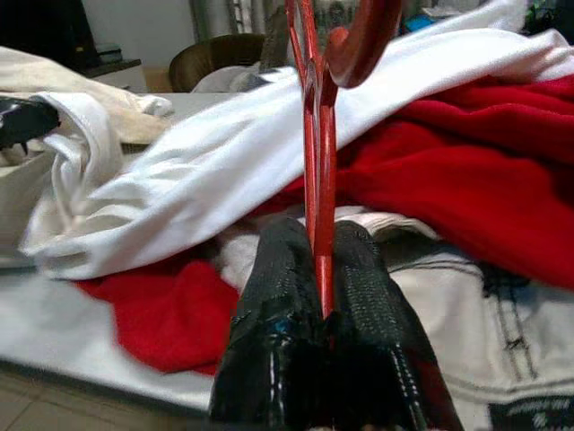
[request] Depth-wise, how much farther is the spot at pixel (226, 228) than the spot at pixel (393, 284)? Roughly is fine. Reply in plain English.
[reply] 0.18m, approximately.
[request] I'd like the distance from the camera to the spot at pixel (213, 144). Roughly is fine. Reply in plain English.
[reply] Its depth is about 0.24m.
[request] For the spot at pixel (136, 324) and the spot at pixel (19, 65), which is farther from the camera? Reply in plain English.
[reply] The more distant is the spot at pixel (19, 65).
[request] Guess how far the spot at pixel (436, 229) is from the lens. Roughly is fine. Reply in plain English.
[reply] 0.18m from the camera.
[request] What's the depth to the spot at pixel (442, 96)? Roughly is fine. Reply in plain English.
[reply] Approximately 0.21m.
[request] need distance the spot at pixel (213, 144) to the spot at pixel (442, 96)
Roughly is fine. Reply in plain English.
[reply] Straight line: 0.15m.
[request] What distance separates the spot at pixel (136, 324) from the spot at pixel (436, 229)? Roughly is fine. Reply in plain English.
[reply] About 0.17m apart.
